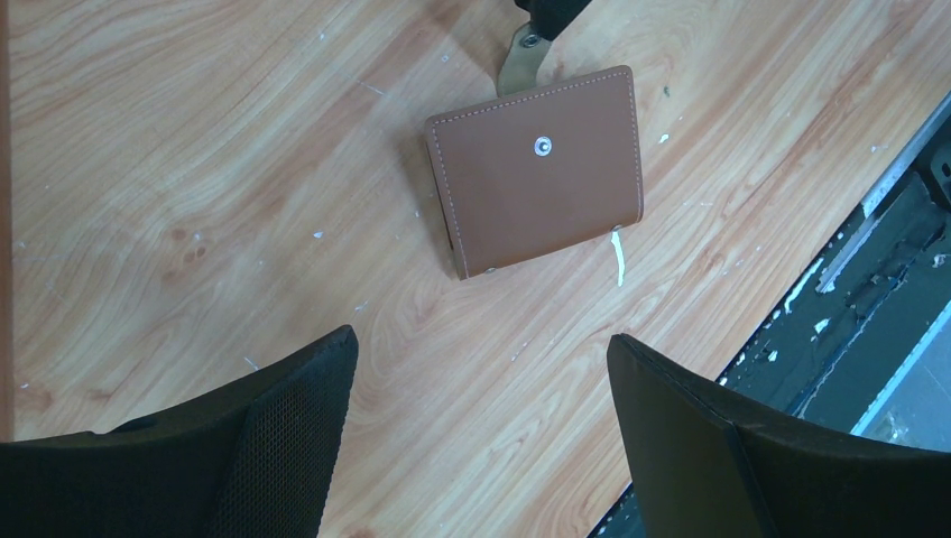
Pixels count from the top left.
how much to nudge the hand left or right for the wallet 2.1cm right
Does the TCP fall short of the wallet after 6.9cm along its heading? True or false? True
